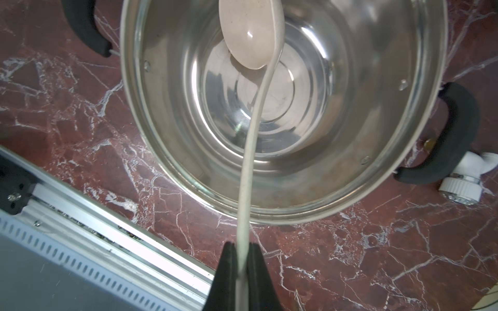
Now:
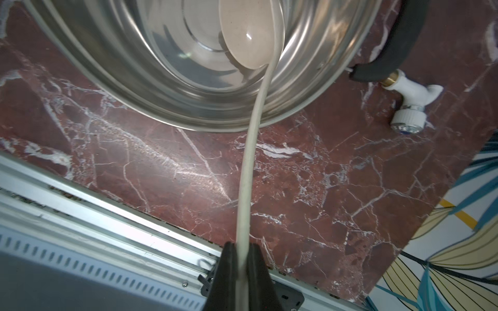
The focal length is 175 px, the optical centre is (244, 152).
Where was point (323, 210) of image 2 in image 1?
[360, 270]
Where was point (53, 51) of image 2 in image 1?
[134, 124]
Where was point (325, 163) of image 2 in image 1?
[363, 224]
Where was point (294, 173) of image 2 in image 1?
[330, 231]
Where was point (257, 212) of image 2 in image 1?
[291, 265]
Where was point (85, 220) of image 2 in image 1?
[142, 257]
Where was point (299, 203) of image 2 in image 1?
[334, 261]
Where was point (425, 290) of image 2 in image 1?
out of view
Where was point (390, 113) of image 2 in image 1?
[438, 178]
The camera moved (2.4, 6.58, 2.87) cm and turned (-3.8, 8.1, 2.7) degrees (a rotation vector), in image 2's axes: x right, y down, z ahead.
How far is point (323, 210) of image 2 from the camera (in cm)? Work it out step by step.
In image 1: (360, 270)
Lens distortion: small, but non-square pixels can throw off triangulation
Estimated depth ~ 32.0 cm
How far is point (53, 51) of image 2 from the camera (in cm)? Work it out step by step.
In image 1: (134, 124)
Lens distortion: small, but non-square pixels can throw off triangulation
Estimated depth ~ 20.9 cm
